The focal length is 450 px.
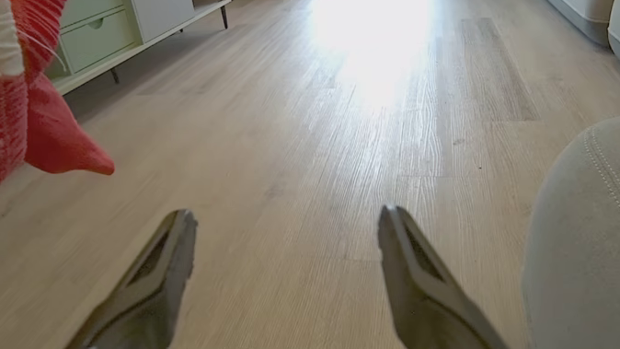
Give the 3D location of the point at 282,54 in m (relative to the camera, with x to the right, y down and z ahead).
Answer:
(-0.125, -0.547, 2.058)

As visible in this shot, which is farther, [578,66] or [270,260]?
[578,66]

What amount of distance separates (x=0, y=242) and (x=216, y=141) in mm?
606

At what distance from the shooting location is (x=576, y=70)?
147.4cm

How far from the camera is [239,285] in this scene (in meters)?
0.824

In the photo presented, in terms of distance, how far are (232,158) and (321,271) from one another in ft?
1.691

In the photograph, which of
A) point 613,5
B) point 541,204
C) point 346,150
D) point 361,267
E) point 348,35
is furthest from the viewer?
point 348,35

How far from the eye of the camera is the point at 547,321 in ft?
1.585

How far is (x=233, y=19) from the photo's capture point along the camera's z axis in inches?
113.03

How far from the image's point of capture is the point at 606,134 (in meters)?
0.462

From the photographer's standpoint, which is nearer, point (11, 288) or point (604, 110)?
point (11, 288)

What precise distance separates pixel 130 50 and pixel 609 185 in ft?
5.793

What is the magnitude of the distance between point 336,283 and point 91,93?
5.193 ft

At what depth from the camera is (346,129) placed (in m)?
1.310

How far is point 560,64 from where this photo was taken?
153.4 centimetres

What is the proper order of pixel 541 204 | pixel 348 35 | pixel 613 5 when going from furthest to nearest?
pixel 348 35
pixel 613 5
pixel 541 204

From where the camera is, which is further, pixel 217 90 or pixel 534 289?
pixel 217 90

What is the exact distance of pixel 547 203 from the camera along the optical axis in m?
0.513

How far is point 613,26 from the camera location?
140.1 cm

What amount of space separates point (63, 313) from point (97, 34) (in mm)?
1158

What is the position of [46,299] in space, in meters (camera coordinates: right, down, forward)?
(-0.500, 0.238, 0.847)

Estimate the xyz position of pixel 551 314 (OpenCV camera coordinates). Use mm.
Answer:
(237, 138, 472)

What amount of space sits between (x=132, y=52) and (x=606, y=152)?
173.6 cm
